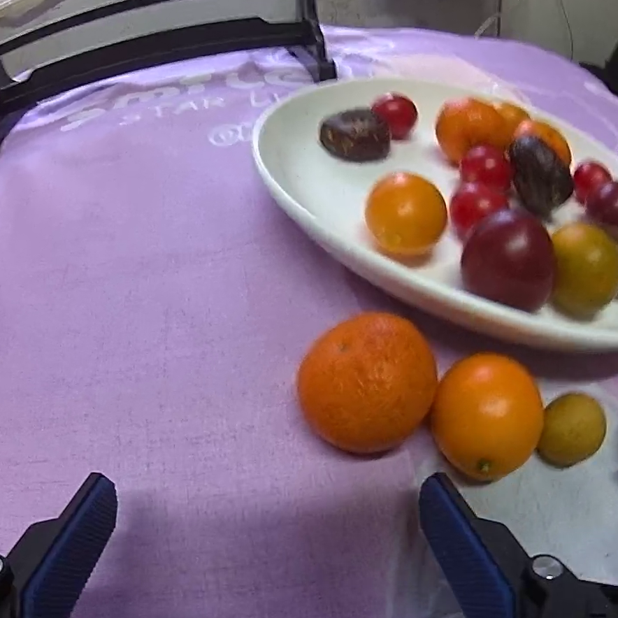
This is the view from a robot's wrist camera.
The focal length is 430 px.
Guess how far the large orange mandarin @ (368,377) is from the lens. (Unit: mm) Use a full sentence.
The distance from the camera to the large orange mandarin @ (368,377) is 118 mm.

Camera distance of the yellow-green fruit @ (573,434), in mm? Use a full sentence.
The distance between the camera and the yellow-green fruit @ (573,434) comes out to 114 mm.

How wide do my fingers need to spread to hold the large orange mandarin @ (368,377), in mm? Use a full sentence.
The physical width of the large orange mandarin @ (368,377) comes out to 43 mm.

